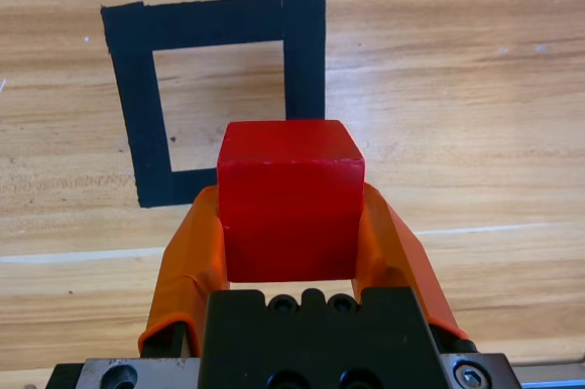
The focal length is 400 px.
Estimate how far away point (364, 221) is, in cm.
11.2
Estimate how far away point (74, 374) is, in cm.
7.6
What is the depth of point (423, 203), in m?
0.223
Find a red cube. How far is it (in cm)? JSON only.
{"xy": [289, 174], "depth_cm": 10.5}
